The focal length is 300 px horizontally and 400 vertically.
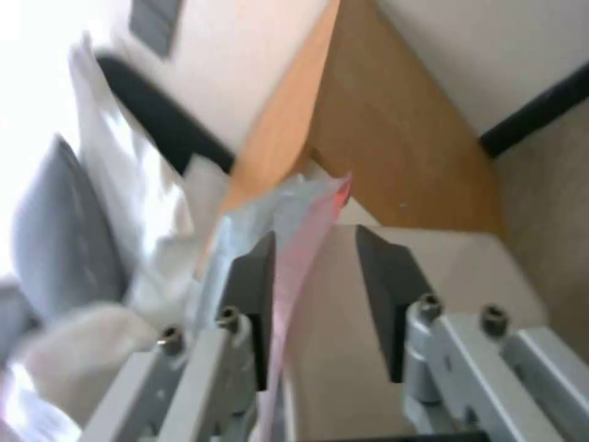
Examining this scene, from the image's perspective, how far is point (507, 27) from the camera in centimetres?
51.0

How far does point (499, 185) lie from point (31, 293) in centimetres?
101.0

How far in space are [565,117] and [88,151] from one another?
1.014 meters

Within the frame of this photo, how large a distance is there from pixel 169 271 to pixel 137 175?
8.40 inches

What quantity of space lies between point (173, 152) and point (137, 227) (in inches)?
7.21

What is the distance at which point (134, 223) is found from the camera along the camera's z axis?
728 mm

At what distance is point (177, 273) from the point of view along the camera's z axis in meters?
0.663

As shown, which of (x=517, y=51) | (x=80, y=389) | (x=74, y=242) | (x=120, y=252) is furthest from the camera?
(x=120, y=252)

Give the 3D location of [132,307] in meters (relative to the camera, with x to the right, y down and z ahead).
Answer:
(-0.329, 0.129, 0.604)

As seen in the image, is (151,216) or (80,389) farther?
(151,216)

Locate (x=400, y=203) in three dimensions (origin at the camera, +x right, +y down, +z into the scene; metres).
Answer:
(0.141, -0.019, 0.397)

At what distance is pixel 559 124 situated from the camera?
564 millimetres

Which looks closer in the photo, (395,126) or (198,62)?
(395,126)

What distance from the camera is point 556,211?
0.512 meters

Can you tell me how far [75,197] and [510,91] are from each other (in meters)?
0.928

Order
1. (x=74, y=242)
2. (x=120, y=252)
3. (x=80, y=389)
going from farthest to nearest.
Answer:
(x=120, y=252) > (x=74, y=242) > (x=80, y=389)

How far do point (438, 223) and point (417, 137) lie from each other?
0.112 metres

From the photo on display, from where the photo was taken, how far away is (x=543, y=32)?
0.503 metres

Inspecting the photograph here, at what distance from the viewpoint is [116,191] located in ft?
2.371

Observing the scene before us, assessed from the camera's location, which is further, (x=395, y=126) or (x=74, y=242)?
(x=74, y=242)

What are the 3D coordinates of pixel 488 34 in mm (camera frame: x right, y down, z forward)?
(342, -249, 524)

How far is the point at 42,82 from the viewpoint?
86.5cm

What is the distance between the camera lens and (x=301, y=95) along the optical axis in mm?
425
